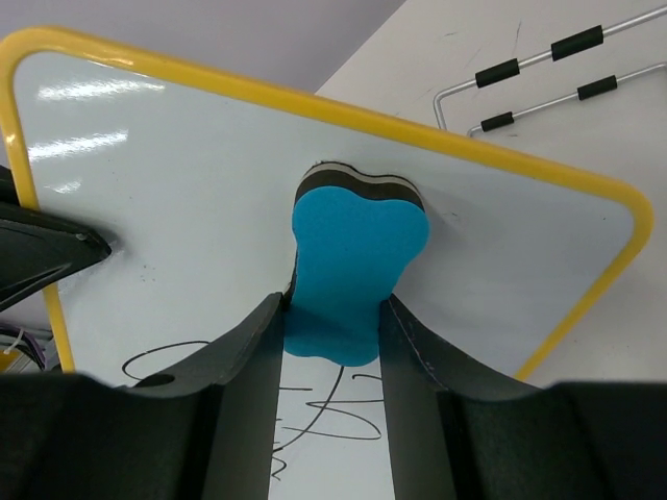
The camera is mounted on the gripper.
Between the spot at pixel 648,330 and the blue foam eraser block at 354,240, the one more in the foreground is the blue foam eraser block at 354,240.
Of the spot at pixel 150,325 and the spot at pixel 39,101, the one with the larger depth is the spot at pixel 150,325.
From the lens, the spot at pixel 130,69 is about 11.0 cm away.
